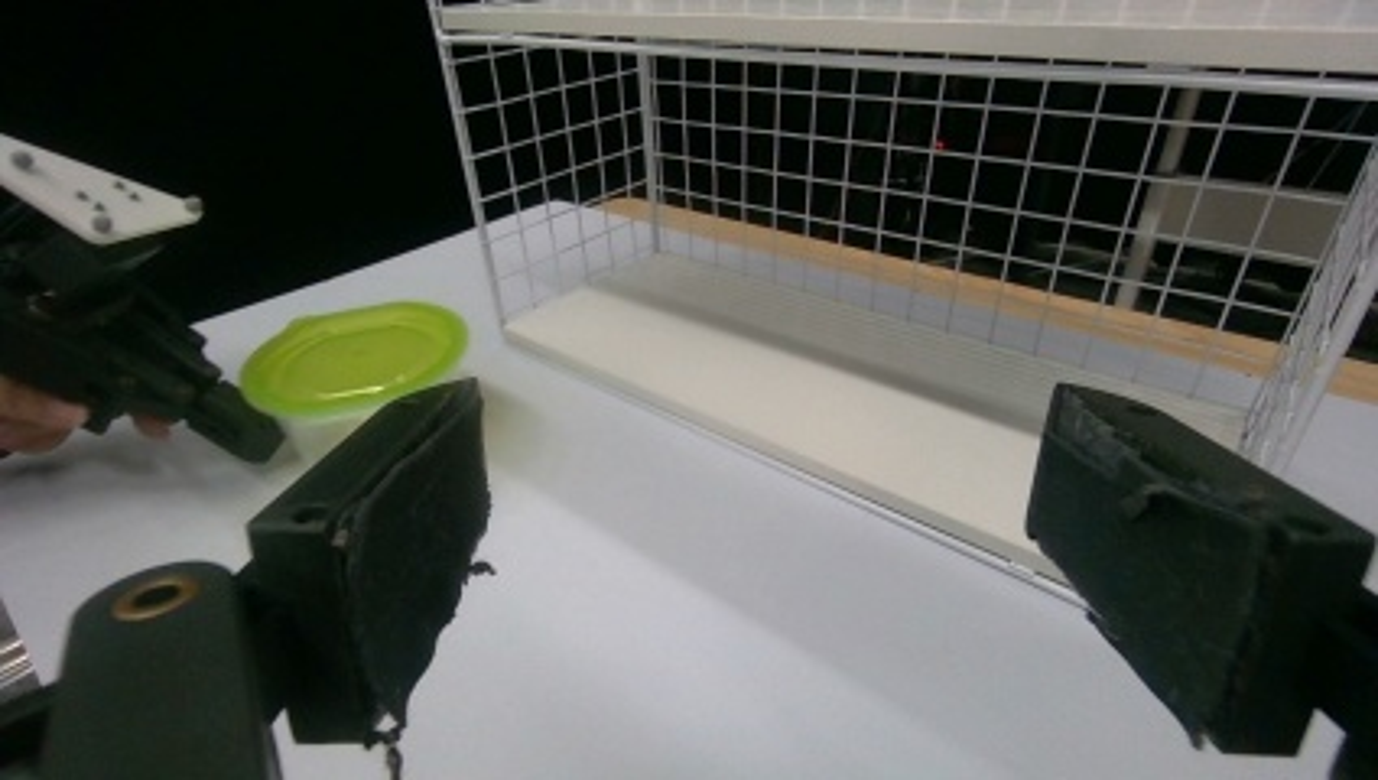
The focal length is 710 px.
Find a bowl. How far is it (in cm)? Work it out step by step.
Position in the image: (352, 355)
Edges: (269, 411), (441, 306)
Apparent size = √((441 - 269)² + (411 - 306)²) = 202 px
Real size ≈ 10.0 cm
Distance from the camera = focal length · real size / apparent size = 710 · 10.0 / 202 = 35.1 cm
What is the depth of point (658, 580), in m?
0.292
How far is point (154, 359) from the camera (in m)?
0.336
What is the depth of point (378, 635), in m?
0.069
